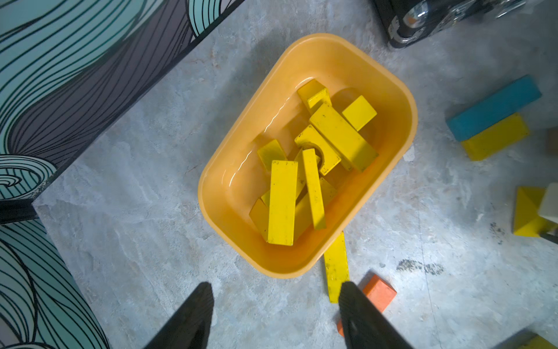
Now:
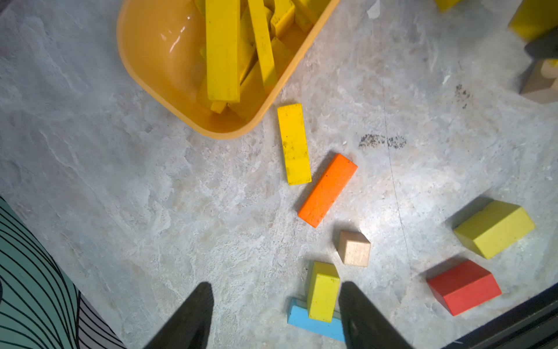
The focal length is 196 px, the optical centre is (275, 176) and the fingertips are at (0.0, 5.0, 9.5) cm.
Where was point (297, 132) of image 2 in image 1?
[340, 257]
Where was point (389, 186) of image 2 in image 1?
[427, 310]
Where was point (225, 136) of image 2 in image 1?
[280, 276]
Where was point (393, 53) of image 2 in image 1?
[428, 191]
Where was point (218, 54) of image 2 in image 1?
[279, 209]
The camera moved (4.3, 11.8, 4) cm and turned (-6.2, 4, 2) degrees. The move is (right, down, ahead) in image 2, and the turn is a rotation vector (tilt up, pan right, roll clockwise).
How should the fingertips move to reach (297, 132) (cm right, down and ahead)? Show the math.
Match in image 1: (340, 257)
Lens distortion: small, but non-square pixels can throw off triangulation
Estimated depth ≈ 23.5 cm
Right of the camera ≈ 2.6 cm
Down from the camera ≈ -5.0 cm
From the fingertips = (right, down, depth) − fingertips = (2.6, -5.0, 23.5) − (0.0, 5.0, 9.5) = (2.6, -10.0, 14.0) cm
Between the fingers? no
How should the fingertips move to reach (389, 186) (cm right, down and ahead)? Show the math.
Match in image 1: (427, 310)
Lens distortion: small, but non-square pixels can throw off triangulation
Estimated depth ≈ 24.8 cm
Right of the camera = (x − centre x) × depth / focal length = (389 − 275) × 24.8 / 196 = 14.4 cm
Down from the camera = (y − centre y) × depth / focal length = (186 − 176) × 24.8 / 196 = 1.3 cm
From the fingertips = (right, down, depth) − fingertips = (14.4, 1.3, 24.8) − (0.0, 5.0, 9.5) = (14.4, -3.7, 15.3) cm
Between the fingers? no
